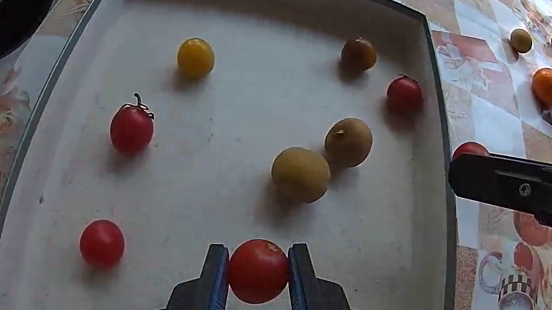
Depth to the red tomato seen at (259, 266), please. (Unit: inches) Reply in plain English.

Relative to the camera, the red tomato seen at (259, 266) sits at a depth of 4.4 inches.

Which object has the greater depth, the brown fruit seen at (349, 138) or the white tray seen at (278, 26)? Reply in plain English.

Measured from the camera, the farther of the brown fruit seen at (349, 138) and the white tray seen at (278, 26) is the white tray.

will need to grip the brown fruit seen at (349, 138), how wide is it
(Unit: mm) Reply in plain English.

A grasp on the brown fruit seen at (349, 138) requires a jaw opening of about 25 millimetres.

